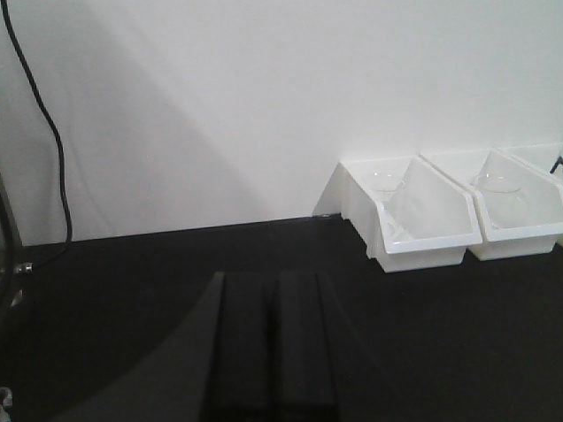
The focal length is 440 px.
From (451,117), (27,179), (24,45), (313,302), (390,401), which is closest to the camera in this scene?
(390,401)

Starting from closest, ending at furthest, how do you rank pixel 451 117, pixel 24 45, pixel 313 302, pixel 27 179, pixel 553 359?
pixel 313 302
pixel 553 359
pixel 24 45
pixel 27 179
pixel 451 117

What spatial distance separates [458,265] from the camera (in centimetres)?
71.1

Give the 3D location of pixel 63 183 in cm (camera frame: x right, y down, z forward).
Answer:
(-34.7, -4.4, 69.0)

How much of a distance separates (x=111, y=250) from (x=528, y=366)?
0.64 meters

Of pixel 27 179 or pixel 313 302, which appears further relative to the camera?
pixel 27 179

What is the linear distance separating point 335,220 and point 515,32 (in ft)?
1.51

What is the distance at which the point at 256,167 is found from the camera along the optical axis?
2.617 feet

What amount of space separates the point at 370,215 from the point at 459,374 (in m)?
0.26

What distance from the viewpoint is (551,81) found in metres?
0.83

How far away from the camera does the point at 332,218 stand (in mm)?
857

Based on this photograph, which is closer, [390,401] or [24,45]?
[390,401]

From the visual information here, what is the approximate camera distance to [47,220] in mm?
766

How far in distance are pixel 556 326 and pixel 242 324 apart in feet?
2.08

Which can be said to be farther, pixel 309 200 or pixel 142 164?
pixel 309 200

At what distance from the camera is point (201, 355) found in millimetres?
79

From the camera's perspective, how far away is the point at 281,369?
78 mm

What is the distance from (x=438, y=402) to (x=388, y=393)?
1.568 ft

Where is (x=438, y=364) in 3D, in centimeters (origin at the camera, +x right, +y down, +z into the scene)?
(18.7, 18.2, 53.7)

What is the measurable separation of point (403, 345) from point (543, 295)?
0.798ft

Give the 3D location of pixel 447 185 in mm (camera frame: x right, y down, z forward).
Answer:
(273, -43, 727)

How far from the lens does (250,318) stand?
94 mm

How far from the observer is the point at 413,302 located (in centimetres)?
63.5
